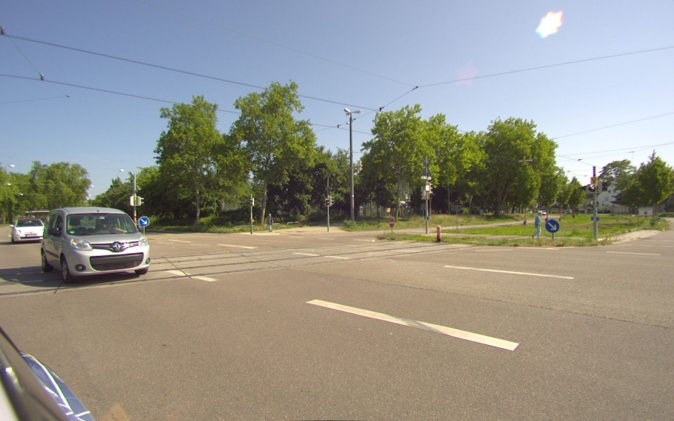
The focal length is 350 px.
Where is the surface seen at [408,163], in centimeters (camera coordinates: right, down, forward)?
(800, -466, 3673)

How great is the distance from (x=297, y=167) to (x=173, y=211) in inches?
965

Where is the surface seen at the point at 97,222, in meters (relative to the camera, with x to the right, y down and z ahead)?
(-6.92, 0.40, 10.37)

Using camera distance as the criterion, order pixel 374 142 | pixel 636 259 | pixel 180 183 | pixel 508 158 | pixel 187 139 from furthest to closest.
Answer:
pixel 508 158 → pixel 180 183 → pixel 374 142 → pixel 187 139 → pixel 636 259

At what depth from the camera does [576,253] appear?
11975mm

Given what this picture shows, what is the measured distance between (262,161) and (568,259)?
98.6 ft

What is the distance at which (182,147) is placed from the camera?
3658 cm

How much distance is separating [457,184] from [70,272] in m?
52.9

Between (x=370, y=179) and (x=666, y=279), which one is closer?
(x=666, y=279)

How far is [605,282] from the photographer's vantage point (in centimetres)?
680

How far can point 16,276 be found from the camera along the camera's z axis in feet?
28.9

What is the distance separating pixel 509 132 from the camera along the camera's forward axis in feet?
187

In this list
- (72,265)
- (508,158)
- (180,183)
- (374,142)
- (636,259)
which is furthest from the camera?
(508,158)

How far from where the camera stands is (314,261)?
11286mm

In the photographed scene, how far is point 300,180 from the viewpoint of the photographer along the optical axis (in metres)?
41.9

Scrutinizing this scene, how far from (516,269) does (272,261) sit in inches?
277

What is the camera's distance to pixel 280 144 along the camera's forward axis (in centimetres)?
3824

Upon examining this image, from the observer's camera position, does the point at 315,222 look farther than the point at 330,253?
Yes

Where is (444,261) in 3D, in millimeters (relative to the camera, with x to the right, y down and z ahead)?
(3376, 1508, 10509)

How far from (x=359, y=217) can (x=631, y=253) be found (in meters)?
37.0

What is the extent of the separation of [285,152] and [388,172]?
1627 centimetres

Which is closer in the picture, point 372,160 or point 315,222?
point 372,160

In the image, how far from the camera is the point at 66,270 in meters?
8.50
